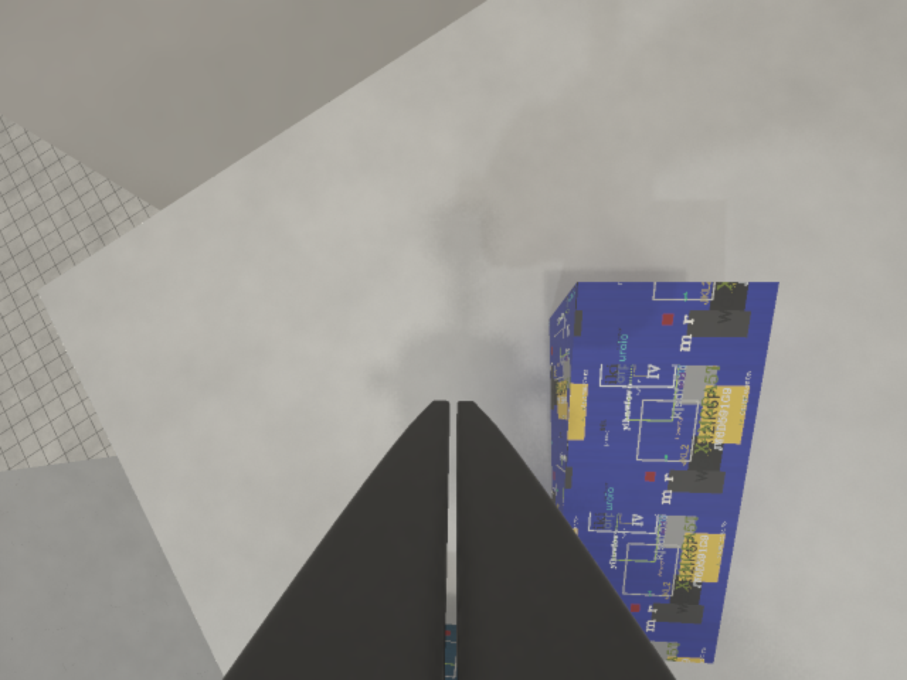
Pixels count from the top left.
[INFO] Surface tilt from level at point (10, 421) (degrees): 0 degrees
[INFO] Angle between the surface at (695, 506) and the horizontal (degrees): 23 degrees
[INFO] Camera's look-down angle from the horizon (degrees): 80 degrees
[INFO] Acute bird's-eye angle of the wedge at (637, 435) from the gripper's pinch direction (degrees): 89 degrees
